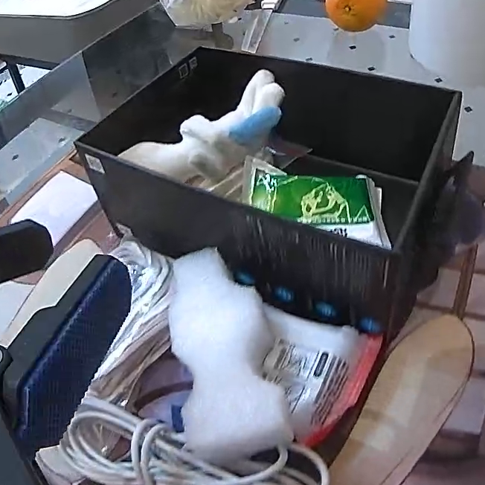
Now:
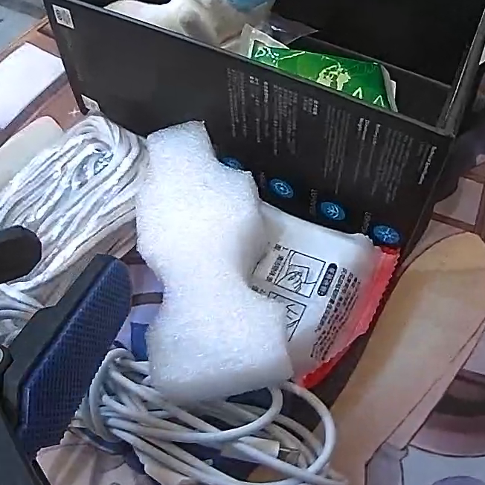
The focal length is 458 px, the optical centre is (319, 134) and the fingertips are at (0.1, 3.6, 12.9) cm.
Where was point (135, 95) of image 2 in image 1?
[160, 226]
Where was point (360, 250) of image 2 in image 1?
[348, 340]
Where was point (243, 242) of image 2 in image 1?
[252, 342]
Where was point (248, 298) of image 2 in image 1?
[259, 382]
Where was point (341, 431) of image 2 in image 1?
[337, 478]
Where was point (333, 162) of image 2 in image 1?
[318, 275]
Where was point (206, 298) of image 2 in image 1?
[225, 383]
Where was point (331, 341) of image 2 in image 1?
[327, 412]
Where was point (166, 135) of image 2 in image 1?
[188, 259]
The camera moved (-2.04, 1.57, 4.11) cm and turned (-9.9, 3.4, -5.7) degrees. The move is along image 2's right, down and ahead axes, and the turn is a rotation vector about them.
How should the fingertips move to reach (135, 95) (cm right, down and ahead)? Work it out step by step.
Same point in image 1: (160, 226)
Lens distortion: too large to triangulate
Depth by eye ~ 17.8 cm
Right of the camera ~ -7.6 cm
Down from the camera ~ -1.6 cm
From the fingertips = (right, down, depth) - fingertips = (-7.6, -1.6, 17.8) - (0.1, 3.6, 12.9) = (-7.7, -5.2, 4.9) cm
Is that point where the fingertips would close? no
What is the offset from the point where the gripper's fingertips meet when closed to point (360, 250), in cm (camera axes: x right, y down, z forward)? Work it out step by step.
Same point in image 1: (348, 340)
Lens distortion: noticeable, but triangulation still works here
Corrected for the turn = (348, 340) rotated by (9.9, -3.4, 5.7) degrees = (304, 251)
Shift in x = 304 - 360 = -56 px
Pixels from centre = 304 - 319 = -15 px
Depth = (focal length * move right - pixels from centre * move ahead) / shift = (458 * (-2.04) - (-15) * 4.11) / (-56) = (-934.32 - (-61.65)) / (-56) = -872.67 / (-56) = 15.6 cm
Right of the camera = (x - centre x) * depth / focal length = (360 - 319) * 15.6 / 458 = 1.4 cm
Down from the camera = (y - centre y) * depth / focal length = (250 - 134) * 15.6 / 458 = 4.0 cm
From the fingertips = (right, down, depth) - fingertips = (1.4, 4.0, 15.6) - (0.1, 3.6, 12.9) = (1.3, 0.4, 2.7) cm
Is that point where the fingertips would close? no
